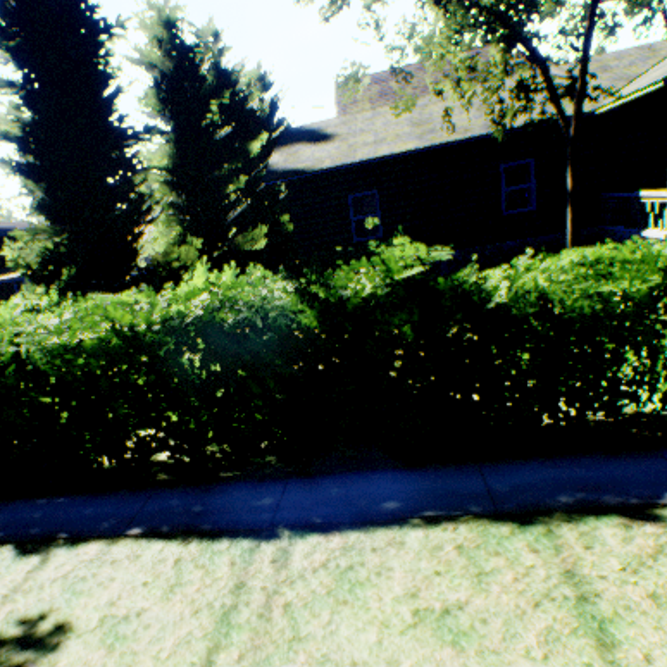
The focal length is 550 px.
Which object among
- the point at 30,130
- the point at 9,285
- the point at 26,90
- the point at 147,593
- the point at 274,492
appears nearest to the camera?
the point at 147,593

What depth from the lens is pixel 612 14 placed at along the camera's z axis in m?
35.6

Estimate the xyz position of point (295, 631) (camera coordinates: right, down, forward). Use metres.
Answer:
(-0.29, 2.29, 3.93)

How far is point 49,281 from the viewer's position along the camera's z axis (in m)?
12.0

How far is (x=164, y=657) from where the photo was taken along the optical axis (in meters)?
3.78

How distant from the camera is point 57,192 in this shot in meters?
13.1

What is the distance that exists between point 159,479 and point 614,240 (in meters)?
16.8

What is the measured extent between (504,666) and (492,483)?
254cm

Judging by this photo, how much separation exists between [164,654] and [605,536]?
12.3 ft

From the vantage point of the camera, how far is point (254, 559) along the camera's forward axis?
4.95 metres

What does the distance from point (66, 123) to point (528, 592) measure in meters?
12.8

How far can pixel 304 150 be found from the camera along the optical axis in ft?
70.3

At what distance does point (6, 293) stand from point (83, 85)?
5248 cm

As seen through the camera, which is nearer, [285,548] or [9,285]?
[285,548]

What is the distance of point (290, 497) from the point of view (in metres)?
6.11

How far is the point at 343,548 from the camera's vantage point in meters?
4.95

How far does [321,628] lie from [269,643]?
0.41 meters

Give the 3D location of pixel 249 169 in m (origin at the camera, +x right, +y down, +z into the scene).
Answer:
(-4.12, -7.50, 27.18)

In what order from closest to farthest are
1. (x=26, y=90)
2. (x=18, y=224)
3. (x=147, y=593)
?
(x=147, y=593), (x=26, y=90), (x=18, y=224)

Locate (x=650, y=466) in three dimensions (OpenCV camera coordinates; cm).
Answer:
(316, 138, 582)

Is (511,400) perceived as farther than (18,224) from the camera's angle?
No

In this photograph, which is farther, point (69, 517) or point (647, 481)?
point (69, 517)

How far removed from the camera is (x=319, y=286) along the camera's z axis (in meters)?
6.35
